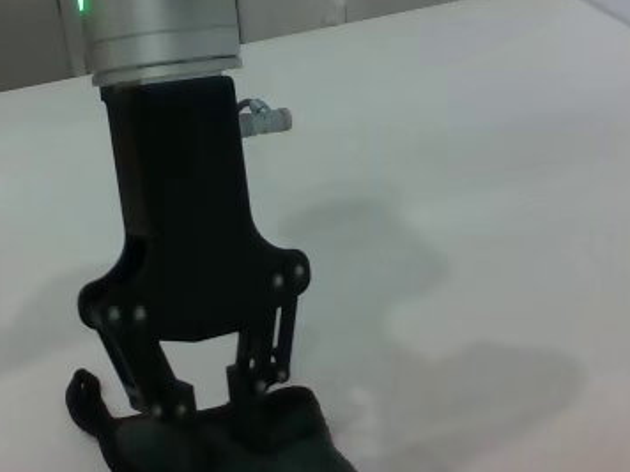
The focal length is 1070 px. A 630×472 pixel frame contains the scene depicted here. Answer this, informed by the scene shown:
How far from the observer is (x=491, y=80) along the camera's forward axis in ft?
2.367

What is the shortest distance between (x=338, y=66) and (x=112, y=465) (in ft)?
1.308

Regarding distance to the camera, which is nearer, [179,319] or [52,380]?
[179,319]

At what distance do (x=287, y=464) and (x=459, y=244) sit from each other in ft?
0.668

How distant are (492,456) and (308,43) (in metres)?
0.415

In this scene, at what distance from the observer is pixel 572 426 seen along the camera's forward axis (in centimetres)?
45.6

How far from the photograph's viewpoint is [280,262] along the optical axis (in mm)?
367

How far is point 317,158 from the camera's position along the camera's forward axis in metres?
0.643

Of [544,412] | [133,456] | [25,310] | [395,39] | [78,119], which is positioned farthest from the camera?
[395,39]

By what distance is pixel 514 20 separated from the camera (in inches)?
31.47

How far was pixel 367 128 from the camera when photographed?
2.208 feet

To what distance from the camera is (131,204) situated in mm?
348

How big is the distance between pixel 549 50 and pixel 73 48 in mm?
1281

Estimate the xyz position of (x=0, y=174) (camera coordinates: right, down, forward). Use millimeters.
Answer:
(-190, -37, 637)

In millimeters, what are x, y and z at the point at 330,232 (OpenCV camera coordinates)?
(8, -2, 576)

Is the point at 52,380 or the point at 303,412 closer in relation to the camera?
the point at 303,412

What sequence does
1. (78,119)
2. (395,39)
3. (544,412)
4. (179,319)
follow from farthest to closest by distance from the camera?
(395,39) > (78,119) > (544,412) > (179,319)

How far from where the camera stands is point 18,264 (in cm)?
55.9

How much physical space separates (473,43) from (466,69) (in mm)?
43

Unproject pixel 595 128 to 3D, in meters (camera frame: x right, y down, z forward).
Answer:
(0.168, -0.065, 0.663)

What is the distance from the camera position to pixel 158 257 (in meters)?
0.347

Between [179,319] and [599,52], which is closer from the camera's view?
[179,319]

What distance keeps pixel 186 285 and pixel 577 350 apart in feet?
0.711
